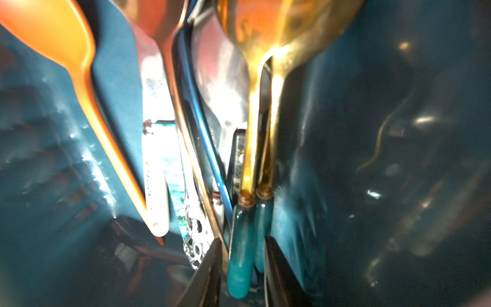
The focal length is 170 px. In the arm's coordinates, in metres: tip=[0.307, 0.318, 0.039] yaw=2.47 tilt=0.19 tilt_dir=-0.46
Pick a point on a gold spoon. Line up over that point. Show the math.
Gold spoon: at (239, 252)
Going straight down, the gripper lands at: (243, 248)
Offset right in the picture ≈ -0.001 m
Offset up in the picture ≈ 0.000 m
Picture right, in the arm's axes = (cos(yaw), sin(yaw)) = (cos(2.47), sin(2.47)) = (-0.783, 0.622)
Picture up, in the arm's axes = (-sin(yaw), cos(yaw)) = (-0.622, -0.783)
Move = offset right · picture right + offset up · picture up = -0.001 · (-0.783, 0.622) + 0.000 · (-0.622, -0.783) = (0.001, -0.001) m
New position = tip + move = (0.307, 0.318) + (0.001, -0.001) = (0.308, 0.317) m
Distance to move = √(0.001² + (-0.001)²) = 0.001 m
Lined up already (within 0.02 m)? 0.001 < 0.02, so yes
